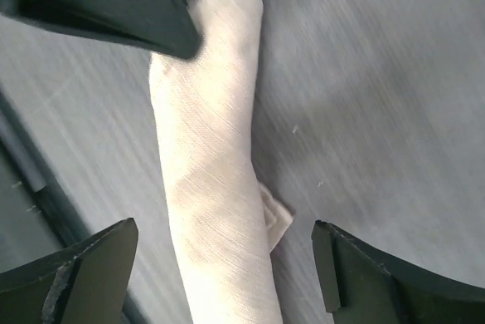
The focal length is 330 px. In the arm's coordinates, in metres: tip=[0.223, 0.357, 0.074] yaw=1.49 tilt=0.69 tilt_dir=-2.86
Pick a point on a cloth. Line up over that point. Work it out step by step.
Cloth: pixel (221, 211)
Where the gripper would land: (239, 213)
Gap right in the image: about -0.009 m
Gap up in the image: about 0.000 m
Image right, in the arm's axes = (cos(yaw), sin(yaw)) = (cos(1.49), sin(1.49)) = (0.081, 0.997)
Image up, in the arm's axes = (-sin(yaw), cos(yaw)) = (-0.997, 0.081)
Move = gap right * image right + gap up * image up = -0.009 * (0.081, 0.997) + 0.000 * (-0.997, 0.081) = (-0.001, -0.009) m
New position = tip + move = (0.223, 0.357) + (-0.001, -0.009) = (0.222, 0.348) m
Length of the move = sqrt((-0.001)^2 + (-0.009)^2) = 0.009 m
Lined up before the move (within 0.02 m)? 0.009 < 0.02, so yes
